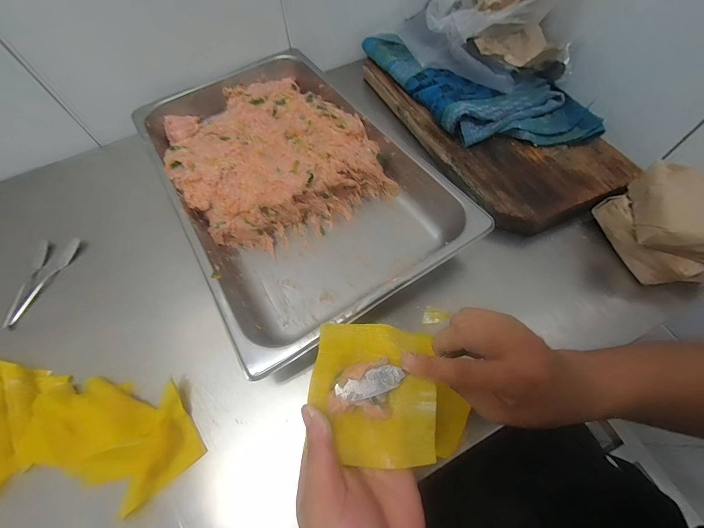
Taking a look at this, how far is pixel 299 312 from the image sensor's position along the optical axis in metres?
0.38

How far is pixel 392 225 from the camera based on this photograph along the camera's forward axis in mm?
436

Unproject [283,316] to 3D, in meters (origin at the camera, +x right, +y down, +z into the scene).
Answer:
(-0.085, 0.065, 0.376)

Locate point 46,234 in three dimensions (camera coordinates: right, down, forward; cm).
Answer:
(-51.4, -5.1, 50.5)

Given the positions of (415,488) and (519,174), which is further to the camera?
(519,174)

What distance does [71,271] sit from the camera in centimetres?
44.0

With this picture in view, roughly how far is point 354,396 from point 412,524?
0.09 meters

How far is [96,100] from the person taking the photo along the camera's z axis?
21.08 inches

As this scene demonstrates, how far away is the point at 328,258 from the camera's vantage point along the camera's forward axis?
416 mm

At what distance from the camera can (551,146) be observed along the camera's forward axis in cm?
44.7

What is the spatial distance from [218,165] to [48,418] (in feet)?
1.13

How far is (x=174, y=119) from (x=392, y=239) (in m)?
0.44

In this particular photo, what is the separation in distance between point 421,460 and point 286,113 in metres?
0.51

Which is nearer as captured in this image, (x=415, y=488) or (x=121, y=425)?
(x=415, y=488)

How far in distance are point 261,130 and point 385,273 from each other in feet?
0.94

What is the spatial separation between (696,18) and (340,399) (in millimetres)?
670

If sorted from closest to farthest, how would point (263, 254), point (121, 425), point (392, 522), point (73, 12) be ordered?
point (392, 522) → point (121, 425) → point (263, 254) → point (73, 12)

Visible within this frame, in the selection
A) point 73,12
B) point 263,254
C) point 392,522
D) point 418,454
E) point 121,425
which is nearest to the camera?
point 392,522

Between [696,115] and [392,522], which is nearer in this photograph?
[392,522]

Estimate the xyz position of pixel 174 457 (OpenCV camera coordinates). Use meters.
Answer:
(-0.181, 0.197, 0.306)

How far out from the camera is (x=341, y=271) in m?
0.41

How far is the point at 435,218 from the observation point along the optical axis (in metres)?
0.41

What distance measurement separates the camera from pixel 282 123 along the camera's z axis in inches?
19.13
